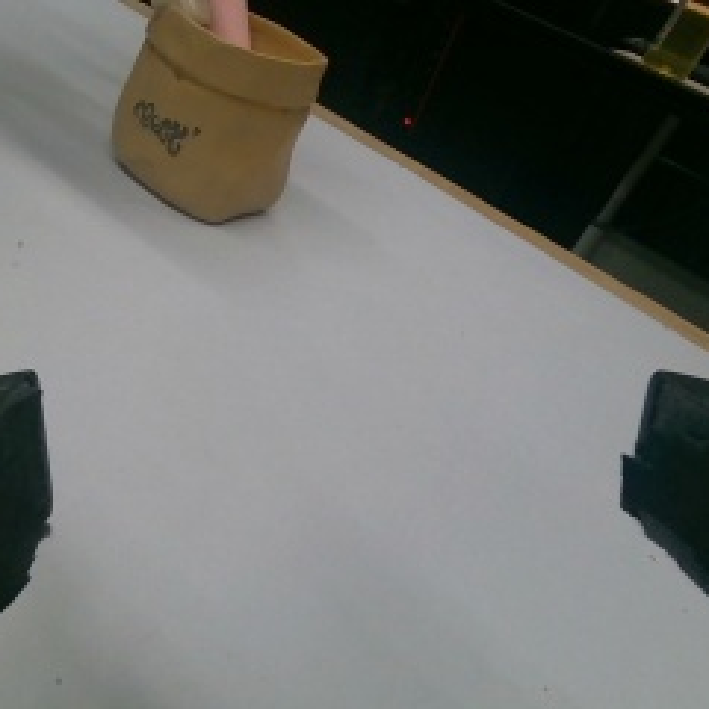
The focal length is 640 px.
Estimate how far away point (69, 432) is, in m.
0.17
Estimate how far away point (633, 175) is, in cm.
146.2
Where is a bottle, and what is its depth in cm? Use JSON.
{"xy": [692, 36], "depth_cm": 104.9}
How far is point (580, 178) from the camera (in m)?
1.53
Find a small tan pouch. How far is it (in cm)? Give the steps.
Location: (214, 104)
Edge pixels: (128, 82), (292, 140)
Span in the image = √((292 - 128)² + (140 - 82)²) = 174 px
Actual span ≈ 7.6 cm
Depth = focal length · actual span / span in the image = 640 · 7.6 / 174 = 28.0 cm
